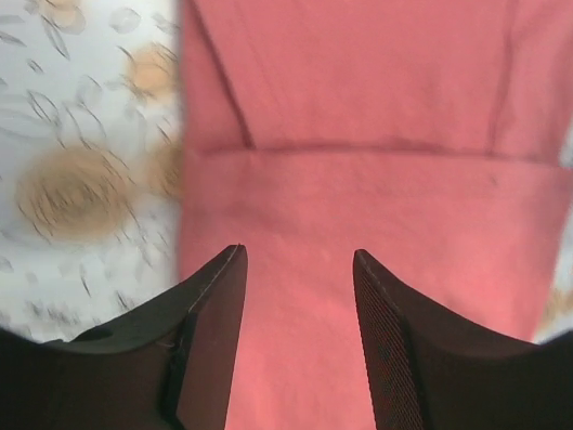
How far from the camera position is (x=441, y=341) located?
0.069 metres

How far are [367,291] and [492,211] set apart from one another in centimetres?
19.3

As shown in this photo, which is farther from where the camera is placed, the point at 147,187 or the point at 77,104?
the point at 147,187

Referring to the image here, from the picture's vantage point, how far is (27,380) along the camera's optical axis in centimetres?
3.9

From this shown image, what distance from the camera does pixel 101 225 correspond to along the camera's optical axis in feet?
0.564

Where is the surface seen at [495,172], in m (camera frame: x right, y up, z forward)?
(0.131, 0.026, 0.260)

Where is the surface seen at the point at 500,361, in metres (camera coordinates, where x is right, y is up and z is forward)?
(0.022, -0.015, 0.042)

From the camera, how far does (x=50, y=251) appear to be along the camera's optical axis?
0.547 feet

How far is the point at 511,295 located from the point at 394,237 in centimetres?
11.9

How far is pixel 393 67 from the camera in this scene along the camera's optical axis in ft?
0.684

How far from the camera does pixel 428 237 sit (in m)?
0.244

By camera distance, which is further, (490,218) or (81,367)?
(490,218)

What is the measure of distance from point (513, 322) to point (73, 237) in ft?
0.948

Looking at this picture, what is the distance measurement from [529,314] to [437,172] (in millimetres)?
150

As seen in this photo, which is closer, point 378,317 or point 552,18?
point 378,317

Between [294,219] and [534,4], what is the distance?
18.9 cm

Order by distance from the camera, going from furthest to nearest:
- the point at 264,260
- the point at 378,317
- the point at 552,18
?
the point at 552,18
the point at 264,260
the point at 378,317

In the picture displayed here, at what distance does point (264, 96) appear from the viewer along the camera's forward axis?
0.183 metres

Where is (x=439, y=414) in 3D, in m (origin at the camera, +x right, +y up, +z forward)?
(0.021, -0.027, 0.058)

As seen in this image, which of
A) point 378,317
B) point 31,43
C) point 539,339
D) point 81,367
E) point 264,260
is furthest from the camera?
point 539,339

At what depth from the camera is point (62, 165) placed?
0.158 meters

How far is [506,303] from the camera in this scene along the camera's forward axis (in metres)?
0.291

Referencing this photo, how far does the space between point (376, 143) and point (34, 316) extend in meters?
0.173
